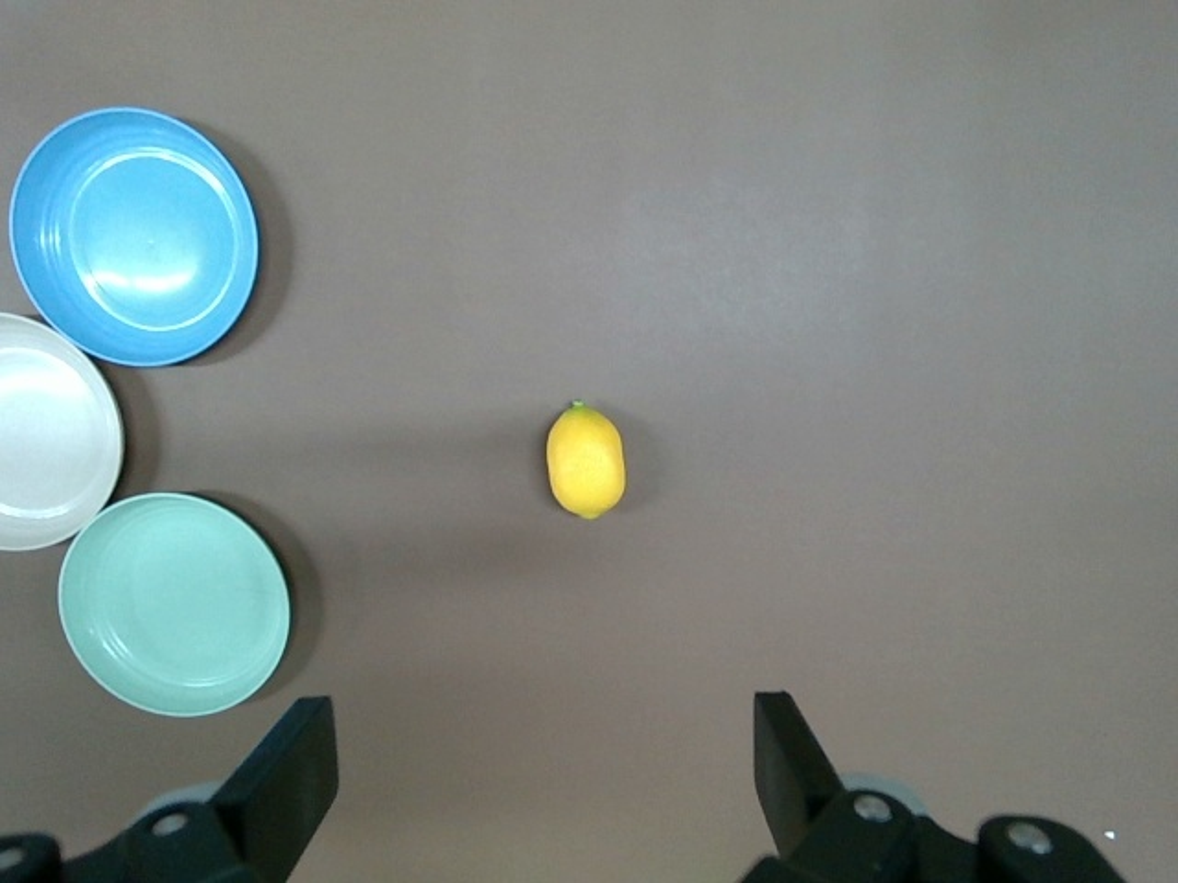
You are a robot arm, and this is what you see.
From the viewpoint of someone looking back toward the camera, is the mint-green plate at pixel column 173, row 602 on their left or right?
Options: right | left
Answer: right
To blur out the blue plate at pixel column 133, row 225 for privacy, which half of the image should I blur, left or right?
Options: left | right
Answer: left
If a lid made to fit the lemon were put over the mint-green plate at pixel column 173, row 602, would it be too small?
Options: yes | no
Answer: yes
